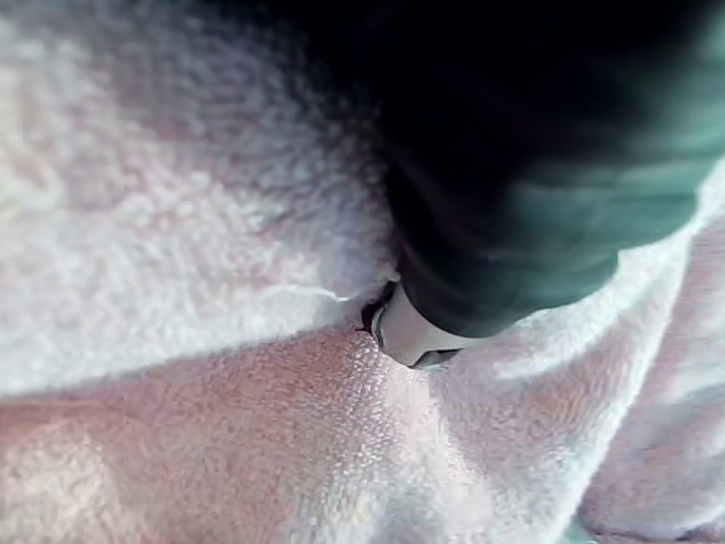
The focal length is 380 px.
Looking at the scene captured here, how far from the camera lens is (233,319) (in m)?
0.086

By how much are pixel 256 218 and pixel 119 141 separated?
0.024 meters

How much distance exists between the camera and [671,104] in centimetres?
4.3

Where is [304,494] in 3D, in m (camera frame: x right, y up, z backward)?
(-0.015, -0.056, -0.097)

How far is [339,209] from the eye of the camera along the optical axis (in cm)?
7.8

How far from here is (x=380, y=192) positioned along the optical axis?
0.257ft

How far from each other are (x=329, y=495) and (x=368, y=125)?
0.291 ft

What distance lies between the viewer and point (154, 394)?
0.092m

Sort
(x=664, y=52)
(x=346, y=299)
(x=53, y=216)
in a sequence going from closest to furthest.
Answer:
(x=664, y=52), (x=53, y=216), (x=346, y=299)

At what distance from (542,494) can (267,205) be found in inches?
4.27

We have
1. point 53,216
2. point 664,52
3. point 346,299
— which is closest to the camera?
point 664,52

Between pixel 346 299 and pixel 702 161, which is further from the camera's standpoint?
pixel 346 299

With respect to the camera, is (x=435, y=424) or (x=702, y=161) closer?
(x=702, y=161)

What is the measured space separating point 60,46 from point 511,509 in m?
0.140

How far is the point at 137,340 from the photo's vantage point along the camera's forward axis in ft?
0.274

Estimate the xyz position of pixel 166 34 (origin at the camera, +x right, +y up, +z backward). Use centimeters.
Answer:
(-2.9, 3.5, -5.8)

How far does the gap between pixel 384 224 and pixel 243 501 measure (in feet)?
0.251

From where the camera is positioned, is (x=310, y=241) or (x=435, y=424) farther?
(x=435, y=424)

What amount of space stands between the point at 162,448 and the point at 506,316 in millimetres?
85

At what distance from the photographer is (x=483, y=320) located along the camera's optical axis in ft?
0.234

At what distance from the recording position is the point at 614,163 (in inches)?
1.87

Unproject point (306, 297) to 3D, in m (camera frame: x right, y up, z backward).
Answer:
(-0.012, -0.006, -0.086)

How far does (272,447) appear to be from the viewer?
96 millimetres
